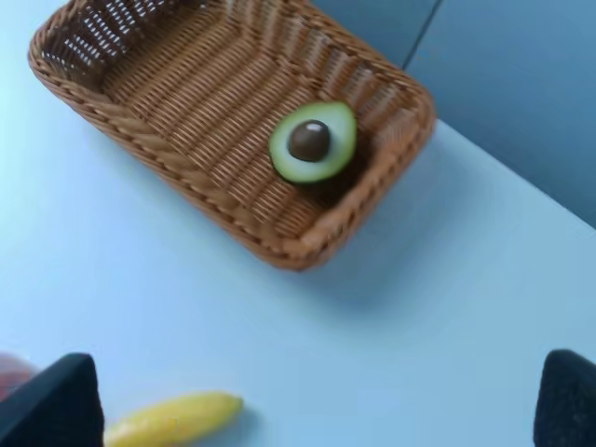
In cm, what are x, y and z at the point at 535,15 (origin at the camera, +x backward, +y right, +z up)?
(-55.1, 23.3, 20.6)

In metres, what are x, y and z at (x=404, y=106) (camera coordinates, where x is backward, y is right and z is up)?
(-0.470, 0.091, 0.101)

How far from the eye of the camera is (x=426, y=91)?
18.02 inches

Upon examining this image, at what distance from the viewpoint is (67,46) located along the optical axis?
18.24 inches

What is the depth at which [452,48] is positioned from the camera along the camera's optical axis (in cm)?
64.7

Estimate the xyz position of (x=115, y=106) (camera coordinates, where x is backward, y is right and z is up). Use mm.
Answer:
(-472, -151, 101)

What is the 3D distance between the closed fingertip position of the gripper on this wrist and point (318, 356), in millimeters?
346

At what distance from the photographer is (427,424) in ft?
1.480

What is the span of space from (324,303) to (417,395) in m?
0.105

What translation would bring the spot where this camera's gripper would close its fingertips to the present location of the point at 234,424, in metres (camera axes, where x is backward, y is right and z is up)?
(-0.316, -0.052, -0.121)

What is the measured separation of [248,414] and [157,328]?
99 mm

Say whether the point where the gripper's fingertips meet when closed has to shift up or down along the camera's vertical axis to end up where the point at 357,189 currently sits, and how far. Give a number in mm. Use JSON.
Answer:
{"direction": "up", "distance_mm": 61}

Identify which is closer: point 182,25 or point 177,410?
point 177,410

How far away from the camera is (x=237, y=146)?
0.494 meters

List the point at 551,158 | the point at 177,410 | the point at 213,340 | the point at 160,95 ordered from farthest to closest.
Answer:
the point at 551,158
the point at 160,95
the point at 213,340
the point at 177,410

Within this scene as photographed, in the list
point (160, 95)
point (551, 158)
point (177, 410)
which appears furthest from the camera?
point (551, 158)

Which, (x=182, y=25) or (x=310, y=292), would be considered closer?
(x=310, y=292)

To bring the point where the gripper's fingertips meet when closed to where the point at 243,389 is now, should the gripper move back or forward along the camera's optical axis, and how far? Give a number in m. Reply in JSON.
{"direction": "forward", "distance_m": 0.324}

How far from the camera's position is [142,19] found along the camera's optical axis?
507 mm

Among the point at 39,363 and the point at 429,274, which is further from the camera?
the point at 429,274

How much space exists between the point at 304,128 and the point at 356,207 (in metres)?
0.078

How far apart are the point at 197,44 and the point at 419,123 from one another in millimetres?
217

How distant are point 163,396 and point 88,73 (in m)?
0.279

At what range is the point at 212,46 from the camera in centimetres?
52.0

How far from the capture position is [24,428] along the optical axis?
9.0 cm

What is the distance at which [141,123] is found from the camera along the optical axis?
0.477 meters

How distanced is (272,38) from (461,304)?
0.289 m
